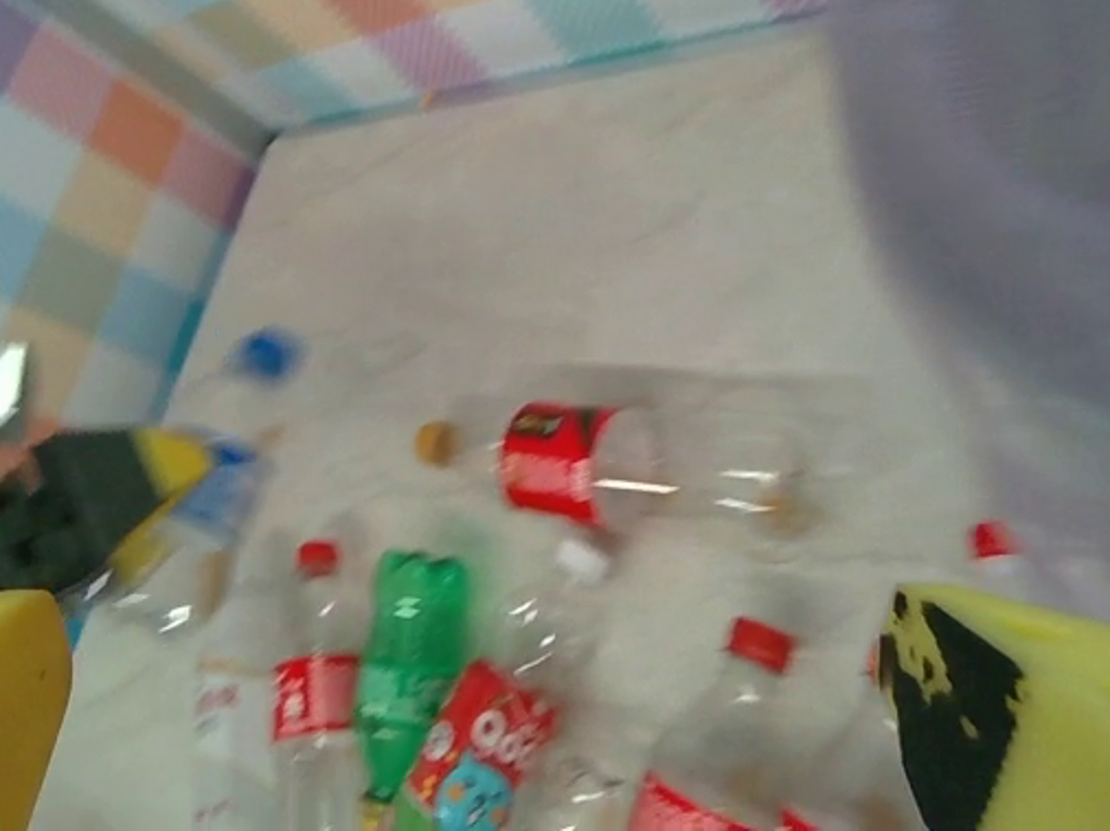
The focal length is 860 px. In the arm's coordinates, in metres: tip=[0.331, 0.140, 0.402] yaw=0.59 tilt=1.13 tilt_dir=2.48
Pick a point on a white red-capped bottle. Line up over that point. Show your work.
White red-capped bottle: pixel (714, 775)
Spot straight below the gripper: (988, 797)
Offset right in the image ≈ -0.120 m
Offset up in the image ≈ 0.014 m
Image right, in the arm's axes = (cos(yaw), sin(yaw)) = (cos(0.59), sin(0.59)) = (0.831, 0.556)
Image up, in the arm's axes = (-sin(yaw), cos(yaw)) = (-0.556, 0.831)
Move = offset right · image right + offset up · image up = -0.120 · (0.831, 0.556) + 0.014 · (-0.556, 0.831) = (-0.108, -0.055) m
Goal = tip + move = (0.331, 0.140) + (-0.108, -0.055) = (0.223, 0.085) m
Distance to move = √((-0.108)² + (-0.055)²) = 0.121 m
Already lined up (within 0.02 m)? 0.121 ≥ 0.02, so no
